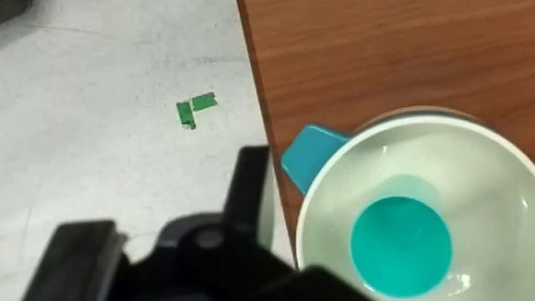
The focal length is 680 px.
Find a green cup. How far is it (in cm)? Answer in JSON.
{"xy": [400, 248], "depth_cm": 36.6}
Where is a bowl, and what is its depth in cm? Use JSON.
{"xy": [503, 223], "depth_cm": 36.9}
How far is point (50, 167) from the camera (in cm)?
122.6
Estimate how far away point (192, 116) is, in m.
1.18
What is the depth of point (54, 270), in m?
0.11
